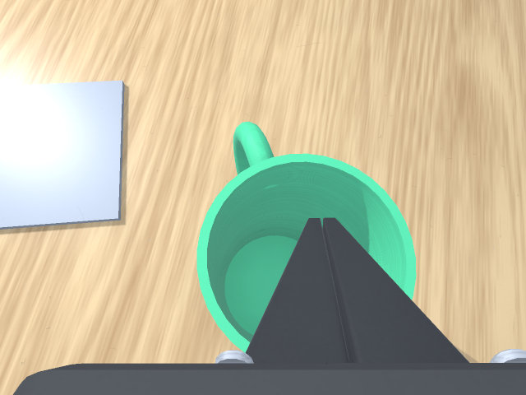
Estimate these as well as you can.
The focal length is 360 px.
Prompt: Along the line the hand is pointing, how far ahead of the fingertips does the tile @ (61, 153) lie, in metres? Return JSON.
Response: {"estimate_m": 0.128}

Prompt: Along the gripper's forward direction, how far do the fingertips have left to the mug @ (276, 224), in metres? Return JSON.
Response: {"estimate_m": 0.081}

Prompt: Report fingertip-to-point at (150, 218) range. Give it in metres. Return JSON.
Response: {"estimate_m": 0.154}

Prompt: For this image, determine the depth of the point at (468, 341). Give it in metres. Return JSON.
Response: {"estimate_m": 0.214}

Prompt: what sideways move puts the gripper in line with the mug @ (276, 224), in metres? Return JSON. Count right as positive.
Response: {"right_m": -0.012}

